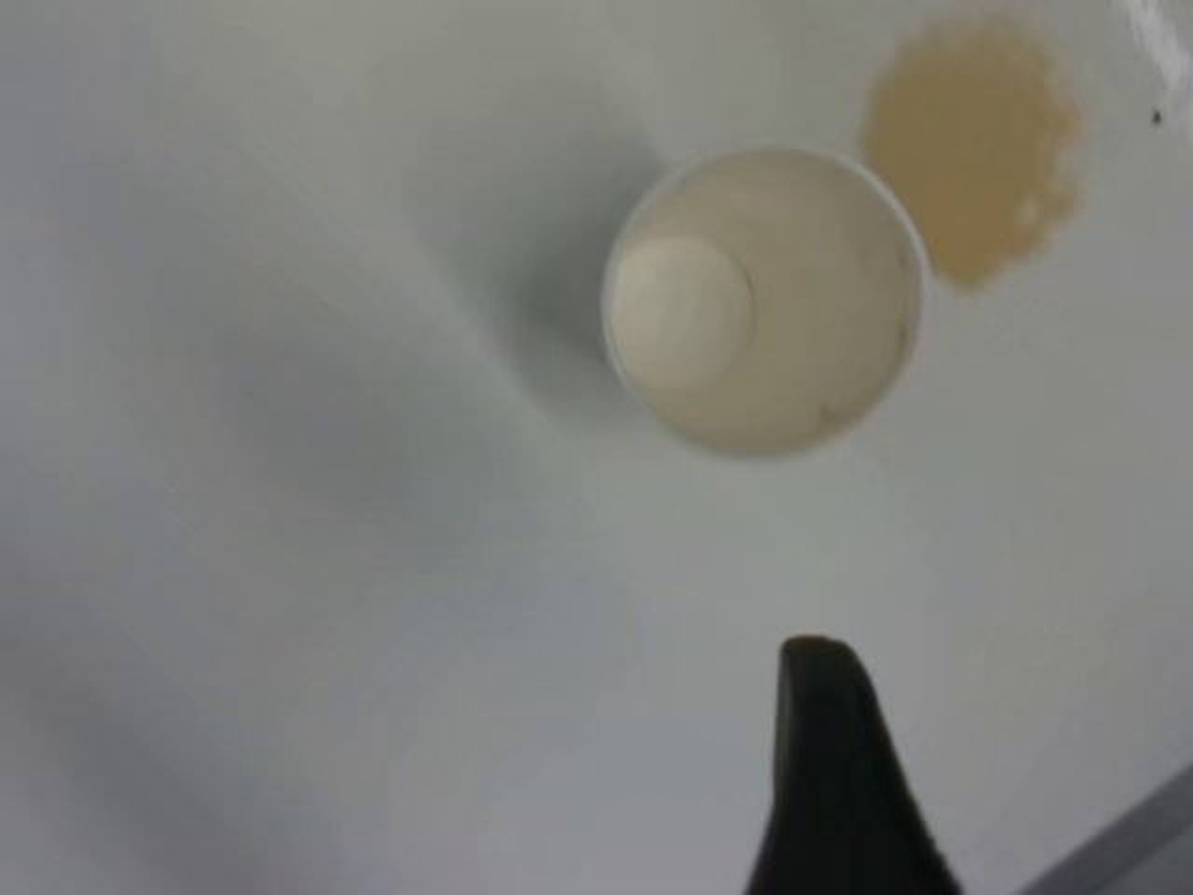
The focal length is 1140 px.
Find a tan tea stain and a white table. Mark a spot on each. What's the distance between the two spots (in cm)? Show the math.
Tan tea stain: pixel (973, 150), depth ≈ 44.6 cm
White table: pixel (280, 560), depth ≈ 41.3 cm
Offset across the image ≈ 30.3 cm
Depth offset = 44.6 − 41.3 = 3.3 cm
Straight-line distance = √(offset across the image² + depth offset²) = √(30.3² + 3.3²) = 30.5 cm
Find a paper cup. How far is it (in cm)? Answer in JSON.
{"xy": [763, 302], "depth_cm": 42.3}
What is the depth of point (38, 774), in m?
0.41
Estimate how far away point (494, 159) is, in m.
0.41
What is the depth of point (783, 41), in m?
0.43
